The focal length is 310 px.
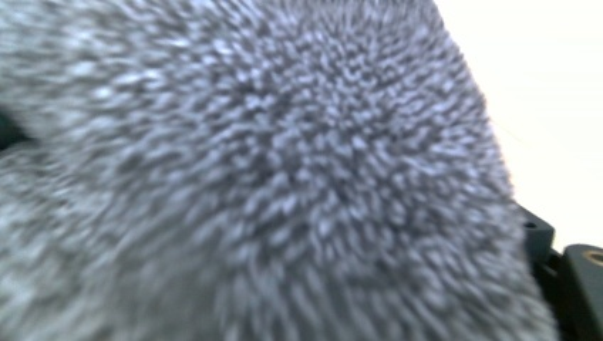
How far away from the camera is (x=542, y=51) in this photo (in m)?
0.149

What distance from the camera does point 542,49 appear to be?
5.89 inches

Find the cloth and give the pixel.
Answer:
(272,171)

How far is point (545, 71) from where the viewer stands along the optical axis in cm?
14.2

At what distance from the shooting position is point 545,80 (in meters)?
0.140

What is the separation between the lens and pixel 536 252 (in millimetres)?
70
